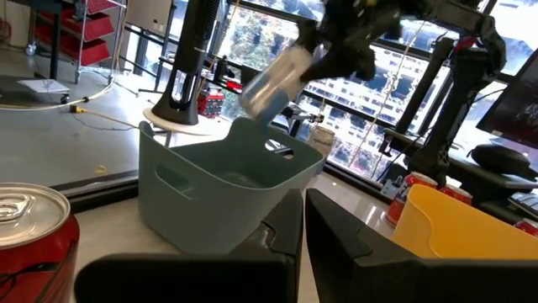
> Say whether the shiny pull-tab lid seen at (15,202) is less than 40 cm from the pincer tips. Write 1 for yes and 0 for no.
1
